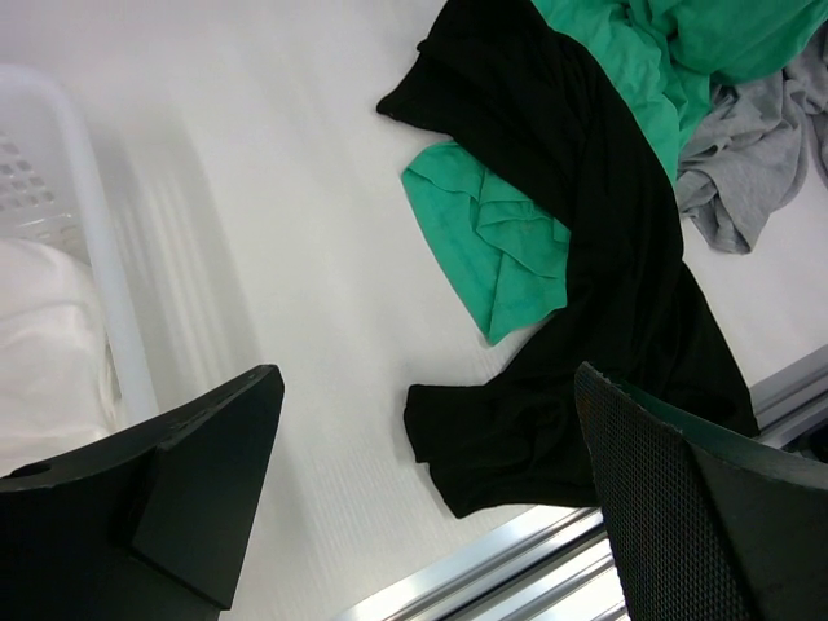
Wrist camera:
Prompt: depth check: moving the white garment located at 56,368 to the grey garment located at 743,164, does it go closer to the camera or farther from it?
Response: farther

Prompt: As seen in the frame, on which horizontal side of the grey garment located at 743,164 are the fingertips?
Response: left

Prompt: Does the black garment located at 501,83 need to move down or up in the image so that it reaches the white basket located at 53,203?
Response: down

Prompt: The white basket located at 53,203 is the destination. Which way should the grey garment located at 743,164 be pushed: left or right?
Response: left

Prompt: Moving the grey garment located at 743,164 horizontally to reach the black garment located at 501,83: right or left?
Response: left

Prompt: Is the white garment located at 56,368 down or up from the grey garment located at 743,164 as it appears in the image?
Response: down

